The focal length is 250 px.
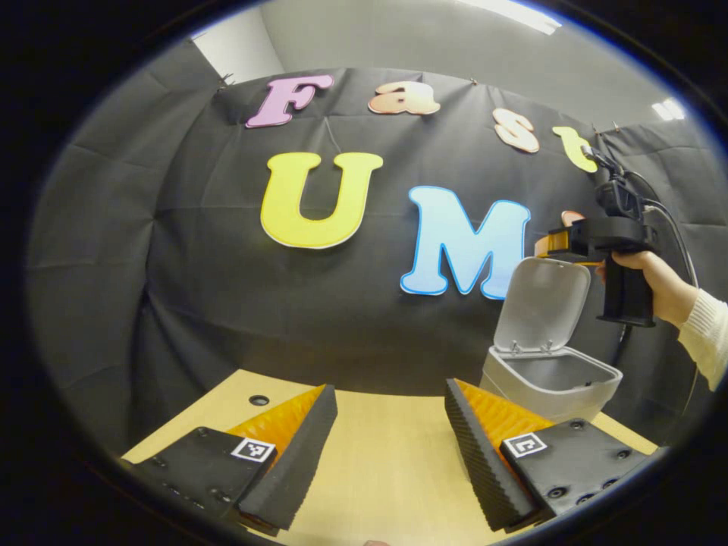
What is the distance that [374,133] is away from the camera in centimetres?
66.1

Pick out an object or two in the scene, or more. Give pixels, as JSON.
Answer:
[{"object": "bin", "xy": [550, 379]}, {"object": "table", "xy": [387, 470]}, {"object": "pale sleeve", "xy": [713, 334]}]

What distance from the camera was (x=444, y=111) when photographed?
654 millimetres

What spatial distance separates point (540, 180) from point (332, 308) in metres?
0.862

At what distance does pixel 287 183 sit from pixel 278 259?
10.33 inches

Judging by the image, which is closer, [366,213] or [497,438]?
[497,438]

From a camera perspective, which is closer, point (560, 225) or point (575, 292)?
point (575, 292)

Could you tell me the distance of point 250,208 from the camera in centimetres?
67.0

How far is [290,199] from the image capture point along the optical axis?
0.660m

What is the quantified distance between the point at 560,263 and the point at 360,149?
646 millimetres

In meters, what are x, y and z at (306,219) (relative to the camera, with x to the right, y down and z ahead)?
(-0.163, -0.171, 0.659)

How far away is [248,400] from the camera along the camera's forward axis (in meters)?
0.532

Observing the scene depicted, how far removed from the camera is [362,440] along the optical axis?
439 millimetres

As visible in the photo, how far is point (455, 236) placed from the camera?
64.0 cm

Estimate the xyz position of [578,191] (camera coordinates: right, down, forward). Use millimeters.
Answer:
(846, -389, 631)

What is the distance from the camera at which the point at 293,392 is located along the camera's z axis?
0.628 metres

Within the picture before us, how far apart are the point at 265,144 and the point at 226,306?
2.029 ft
